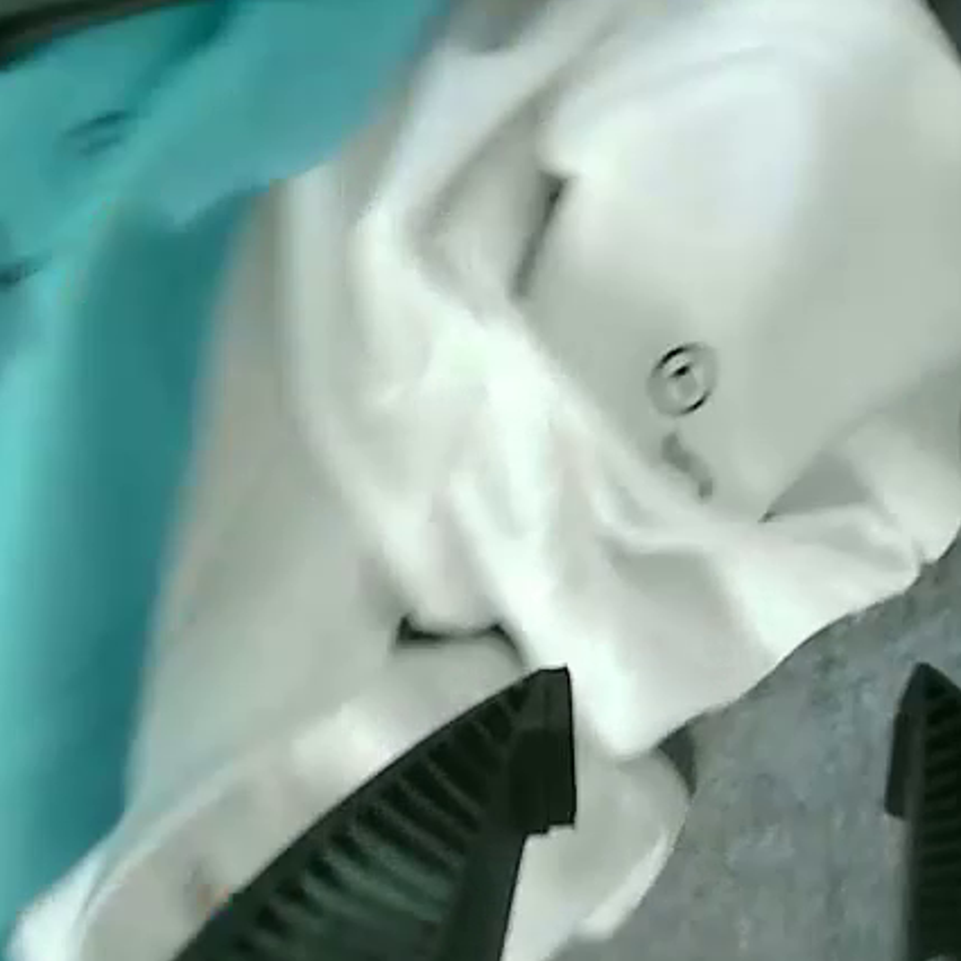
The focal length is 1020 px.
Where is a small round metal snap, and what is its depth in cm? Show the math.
Position in the image: (681, 381)
Edges: (682, 347), (682, 414)
Apparent size = 414 - 347 = 67 px
Physical size: about 1.1 cm
Distance = focal length * physical size / apparent size = 1020 * 1.1 / 67 = 16.7 cm
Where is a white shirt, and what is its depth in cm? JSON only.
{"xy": [815, 229], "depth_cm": 14.3}
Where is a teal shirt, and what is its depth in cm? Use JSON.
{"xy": [66, 317], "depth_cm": 11.0}
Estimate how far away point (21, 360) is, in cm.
11.5
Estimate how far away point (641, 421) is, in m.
0.172
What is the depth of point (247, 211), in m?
0.125
